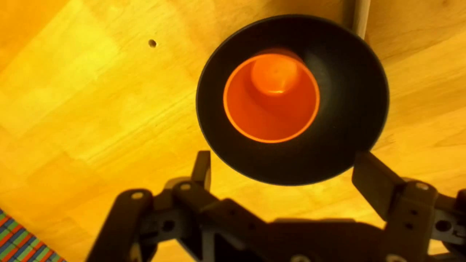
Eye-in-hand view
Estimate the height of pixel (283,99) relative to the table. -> 0.7 inches
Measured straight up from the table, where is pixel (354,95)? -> 0.9 inches
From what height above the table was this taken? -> 11.2 inches
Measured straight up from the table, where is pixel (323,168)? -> 2.1 inches
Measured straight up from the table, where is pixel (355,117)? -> 1.3 inches
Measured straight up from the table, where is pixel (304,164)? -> 1.7 inches
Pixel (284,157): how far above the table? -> 1.3 inches
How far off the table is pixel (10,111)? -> 0.0 inches
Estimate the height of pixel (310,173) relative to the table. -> 2.2 inches
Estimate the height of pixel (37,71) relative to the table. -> 0.0 inches
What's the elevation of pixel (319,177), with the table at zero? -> 2.5 inches
